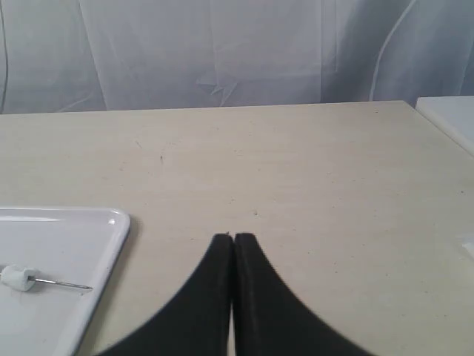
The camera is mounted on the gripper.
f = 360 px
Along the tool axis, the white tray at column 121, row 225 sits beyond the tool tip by 249 millimeters.
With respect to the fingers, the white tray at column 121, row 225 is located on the left.
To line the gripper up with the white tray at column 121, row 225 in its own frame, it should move 121 millimeters to the left and 131 millimeters down.
